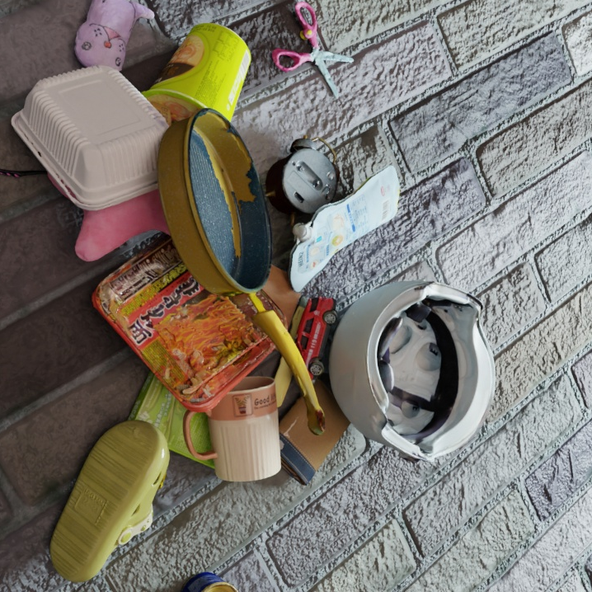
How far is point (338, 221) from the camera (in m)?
0.967
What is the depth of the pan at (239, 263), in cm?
79.4
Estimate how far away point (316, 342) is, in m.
0.945
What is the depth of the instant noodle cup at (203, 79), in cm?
88.8
